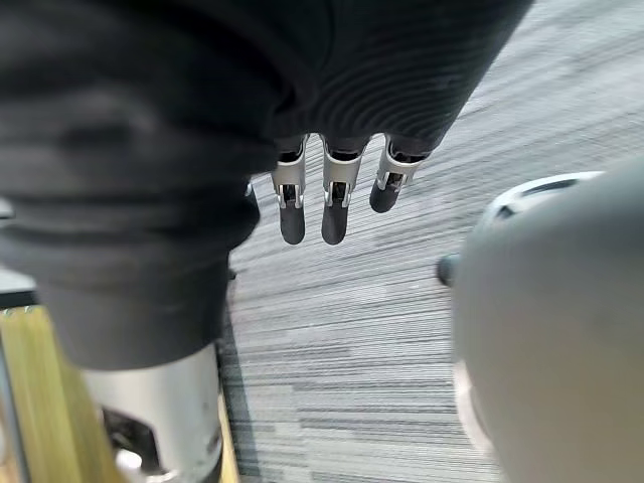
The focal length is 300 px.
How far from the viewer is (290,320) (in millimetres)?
693

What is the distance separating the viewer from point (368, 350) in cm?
61.3

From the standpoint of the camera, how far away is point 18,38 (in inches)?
1.23

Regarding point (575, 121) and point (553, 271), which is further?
point (575, 121)

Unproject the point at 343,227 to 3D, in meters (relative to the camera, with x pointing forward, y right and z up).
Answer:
(0.170, 0.017, 0.014)

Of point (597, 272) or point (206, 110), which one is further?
point (597, 272)

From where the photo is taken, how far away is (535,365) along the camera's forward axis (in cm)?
13.2

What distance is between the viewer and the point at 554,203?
0.14 m

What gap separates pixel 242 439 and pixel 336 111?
89.0cm

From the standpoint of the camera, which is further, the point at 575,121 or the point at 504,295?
the point at 575,121

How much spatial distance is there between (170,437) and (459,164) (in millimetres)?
565

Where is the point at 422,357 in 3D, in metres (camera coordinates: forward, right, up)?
(0.566, 0.202, -0.196)

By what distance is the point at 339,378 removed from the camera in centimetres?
64.6

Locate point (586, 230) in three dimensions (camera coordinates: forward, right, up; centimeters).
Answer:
(12.5, 11.3, 0.9)

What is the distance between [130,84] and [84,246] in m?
0.02

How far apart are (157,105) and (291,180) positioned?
101 mm

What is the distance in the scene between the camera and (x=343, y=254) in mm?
625

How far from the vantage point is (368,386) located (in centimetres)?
61.7

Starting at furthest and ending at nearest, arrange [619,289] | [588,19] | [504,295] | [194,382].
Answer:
1. [588,19]
2. [504,295]
3. [619,289]
4. [194,382]

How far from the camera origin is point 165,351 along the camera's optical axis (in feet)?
0.18

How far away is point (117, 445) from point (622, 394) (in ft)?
0.52

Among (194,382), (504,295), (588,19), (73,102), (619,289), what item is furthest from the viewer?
(588,19)

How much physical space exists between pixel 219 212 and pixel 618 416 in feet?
0.50
